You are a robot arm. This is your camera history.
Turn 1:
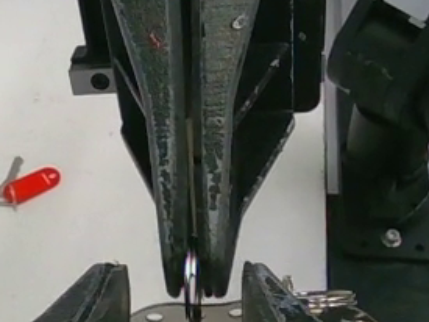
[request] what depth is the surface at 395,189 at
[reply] Approximately 52.5 centimetres
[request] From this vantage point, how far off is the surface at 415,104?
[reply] Approximately 45.5 centimetres
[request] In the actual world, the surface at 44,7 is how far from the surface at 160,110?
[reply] Approximately 60.0 centimetres
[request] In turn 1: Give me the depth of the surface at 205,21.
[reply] Approximately 15.5 centimetres
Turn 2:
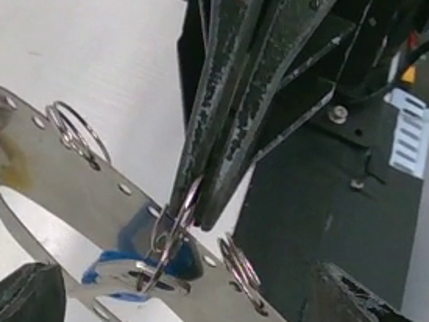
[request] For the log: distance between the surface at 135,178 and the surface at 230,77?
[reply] Approximately 28.2 centimetres
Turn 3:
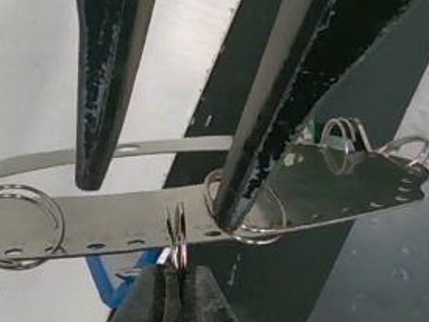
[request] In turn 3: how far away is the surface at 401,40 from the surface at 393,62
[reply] Approximately 1.4 centimetres
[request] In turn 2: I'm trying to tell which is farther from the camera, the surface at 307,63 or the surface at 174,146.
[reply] The surface at 174,146
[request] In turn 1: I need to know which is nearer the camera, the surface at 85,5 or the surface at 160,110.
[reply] The surface at 160,110
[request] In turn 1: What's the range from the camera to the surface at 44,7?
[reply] Approximately 70.9 centimetres
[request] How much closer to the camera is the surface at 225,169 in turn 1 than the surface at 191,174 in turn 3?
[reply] 25.8 centimetres
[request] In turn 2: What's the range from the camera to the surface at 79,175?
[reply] Approximately 18.7 centimetres
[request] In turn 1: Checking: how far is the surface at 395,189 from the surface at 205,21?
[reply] Approximately 40.0 centimetres
